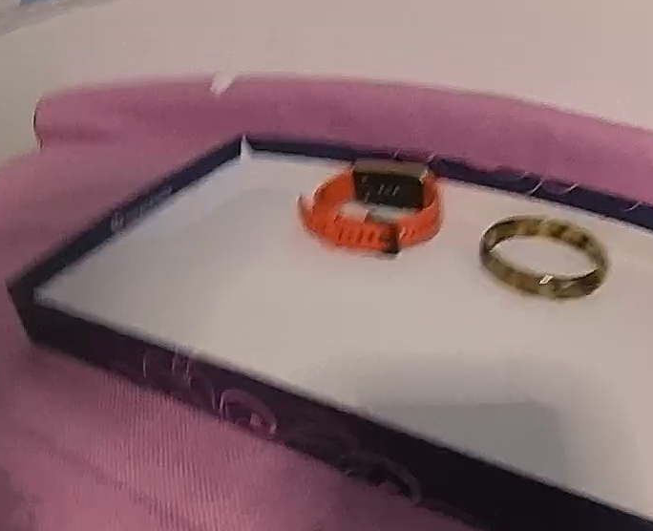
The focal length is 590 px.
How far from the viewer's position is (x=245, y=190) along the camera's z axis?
0.36 metres

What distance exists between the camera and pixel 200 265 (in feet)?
0.95

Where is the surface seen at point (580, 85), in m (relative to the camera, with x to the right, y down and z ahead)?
(0.159, -0.123, 0.339)

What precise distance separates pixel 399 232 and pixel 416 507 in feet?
0.47

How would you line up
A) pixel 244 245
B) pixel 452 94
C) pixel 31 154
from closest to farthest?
1. pixel 244 245
2. pixel 452 94
3. pixel 31 154

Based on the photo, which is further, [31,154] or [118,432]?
[31,154]

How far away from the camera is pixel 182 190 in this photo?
0.34 m

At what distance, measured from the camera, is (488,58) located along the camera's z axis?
0.37 m

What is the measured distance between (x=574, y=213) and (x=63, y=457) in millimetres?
258

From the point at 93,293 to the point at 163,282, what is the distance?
0.04 metres

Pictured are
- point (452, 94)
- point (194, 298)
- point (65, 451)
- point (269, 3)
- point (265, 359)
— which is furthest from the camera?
point (269, 3)

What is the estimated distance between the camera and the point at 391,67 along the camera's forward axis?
408mm

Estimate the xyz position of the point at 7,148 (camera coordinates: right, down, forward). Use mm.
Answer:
(-449, -196, 753)

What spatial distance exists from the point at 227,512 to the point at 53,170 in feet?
1.37

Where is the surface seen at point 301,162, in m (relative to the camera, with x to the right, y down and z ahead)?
(-0.015, -0.064, 0.358)

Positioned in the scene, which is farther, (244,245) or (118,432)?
(244,245)

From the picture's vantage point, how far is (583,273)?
259 millimetres

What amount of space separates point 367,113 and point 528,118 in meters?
0.11

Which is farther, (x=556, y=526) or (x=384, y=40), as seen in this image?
(x=384, y=40)

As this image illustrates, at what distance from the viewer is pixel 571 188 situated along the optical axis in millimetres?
276

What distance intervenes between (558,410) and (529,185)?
137 millimetres

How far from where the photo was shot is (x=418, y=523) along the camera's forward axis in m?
0.16

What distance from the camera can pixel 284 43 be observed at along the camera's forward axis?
44.5 cm
